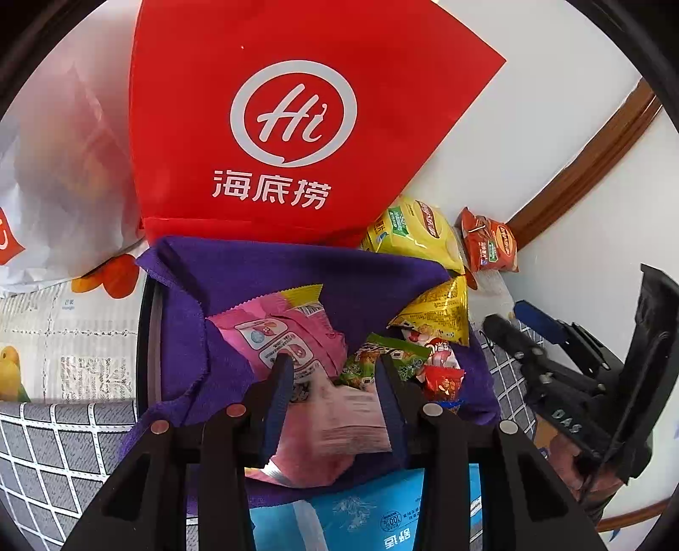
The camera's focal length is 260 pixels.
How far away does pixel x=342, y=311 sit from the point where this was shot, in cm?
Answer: 26.0 cm.
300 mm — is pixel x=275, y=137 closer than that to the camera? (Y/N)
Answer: Y.
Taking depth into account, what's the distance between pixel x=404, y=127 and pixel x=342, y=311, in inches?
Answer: 7.0 in.
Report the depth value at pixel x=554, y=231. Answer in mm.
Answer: 434 mm.
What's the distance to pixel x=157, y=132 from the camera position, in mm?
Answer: 116 mm.
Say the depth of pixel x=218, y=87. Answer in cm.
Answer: 10.5 cm.
